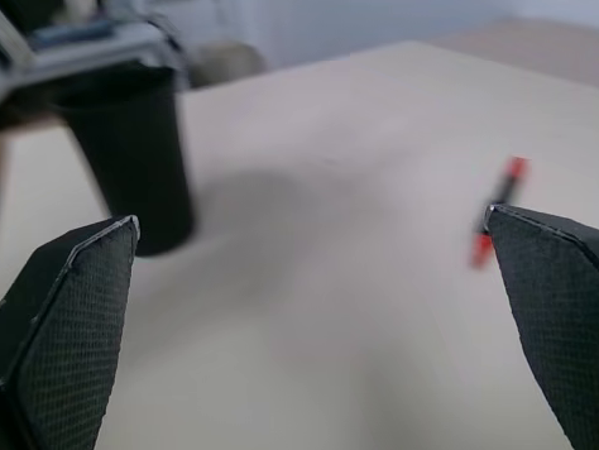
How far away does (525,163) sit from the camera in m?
0.376

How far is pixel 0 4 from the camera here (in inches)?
7.50

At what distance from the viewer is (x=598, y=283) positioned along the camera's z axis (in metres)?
0.071

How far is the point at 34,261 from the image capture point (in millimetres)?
68

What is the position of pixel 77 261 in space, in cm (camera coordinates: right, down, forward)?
(-3.2, 0.5, 7.0)

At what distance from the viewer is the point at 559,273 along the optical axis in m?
0.080

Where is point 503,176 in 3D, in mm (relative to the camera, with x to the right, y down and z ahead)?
(146, -35, 366)

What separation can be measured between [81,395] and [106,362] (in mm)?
10

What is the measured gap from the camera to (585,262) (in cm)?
7.4

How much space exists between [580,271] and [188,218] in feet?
0.915

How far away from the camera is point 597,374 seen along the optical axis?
2.84 inches

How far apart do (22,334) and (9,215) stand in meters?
0.406

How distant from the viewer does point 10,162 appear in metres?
0.500

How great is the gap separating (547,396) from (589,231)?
28mm

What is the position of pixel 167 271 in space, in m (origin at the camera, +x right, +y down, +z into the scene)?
(-0.086, 0.030, 0.322)

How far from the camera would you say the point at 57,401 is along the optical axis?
0.063 m

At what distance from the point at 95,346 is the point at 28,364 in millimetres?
18

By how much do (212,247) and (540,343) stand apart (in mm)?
270
